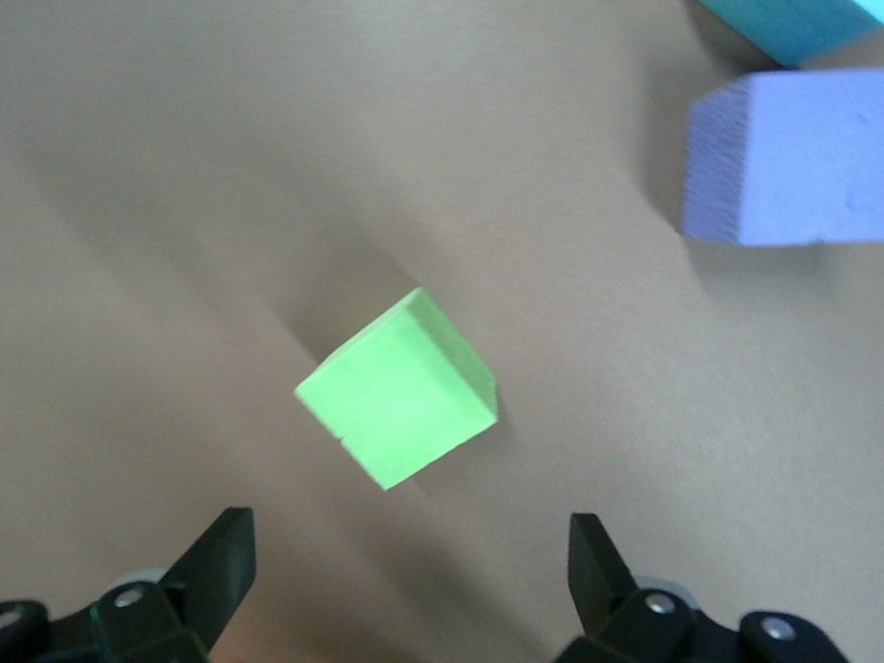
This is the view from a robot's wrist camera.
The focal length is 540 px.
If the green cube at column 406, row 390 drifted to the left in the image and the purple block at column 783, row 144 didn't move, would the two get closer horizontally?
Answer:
No
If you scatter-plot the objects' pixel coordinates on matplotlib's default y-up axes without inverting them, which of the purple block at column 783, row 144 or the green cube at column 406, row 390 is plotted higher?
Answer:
The green cube
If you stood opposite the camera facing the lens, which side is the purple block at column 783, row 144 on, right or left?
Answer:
Left
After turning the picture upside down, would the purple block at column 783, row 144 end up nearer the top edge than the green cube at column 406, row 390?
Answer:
No
